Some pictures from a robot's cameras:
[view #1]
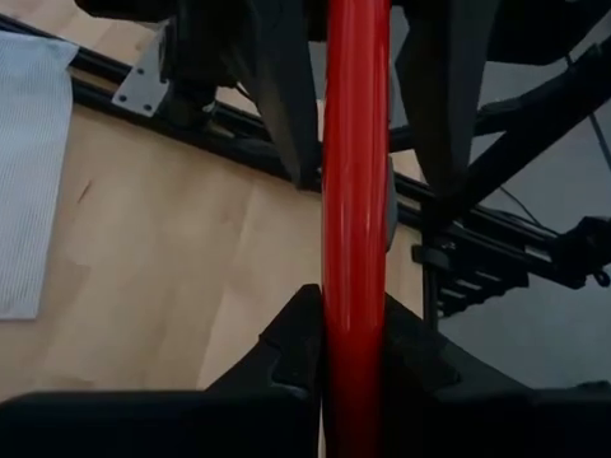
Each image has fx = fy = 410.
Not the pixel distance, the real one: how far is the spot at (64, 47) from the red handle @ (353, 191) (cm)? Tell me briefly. Around 54.5 cm.
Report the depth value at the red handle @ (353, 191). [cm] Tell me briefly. About 8.2 cm from the camera.
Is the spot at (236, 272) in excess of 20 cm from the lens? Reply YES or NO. YES
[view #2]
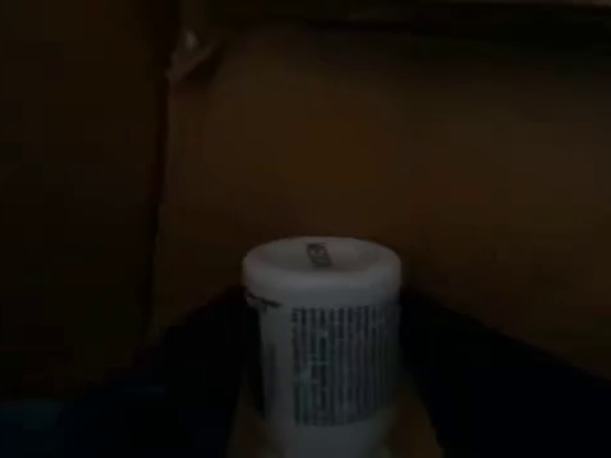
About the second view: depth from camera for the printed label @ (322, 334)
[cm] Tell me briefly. About 8.6 cm from the camera.
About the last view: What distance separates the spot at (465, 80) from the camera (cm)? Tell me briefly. Looks like 9.8 cm.
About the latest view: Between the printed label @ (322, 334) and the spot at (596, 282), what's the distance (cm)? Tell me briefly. Somewhere around 6.9 cm.
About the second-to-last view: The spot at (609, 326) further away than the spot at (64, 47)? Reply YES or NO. YES
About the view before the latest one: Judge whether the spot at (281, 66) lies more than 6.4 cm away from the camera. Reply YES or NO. YES
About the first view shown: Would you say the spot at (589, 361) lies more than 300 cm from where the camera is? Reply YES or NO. NO
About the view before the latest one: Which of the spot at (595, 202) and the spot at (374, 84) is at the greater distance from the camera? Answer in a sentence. It's the spot at (595, 202).
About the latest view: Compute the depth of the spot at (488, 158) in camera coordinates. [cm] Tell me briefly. Around 10.1 cm.
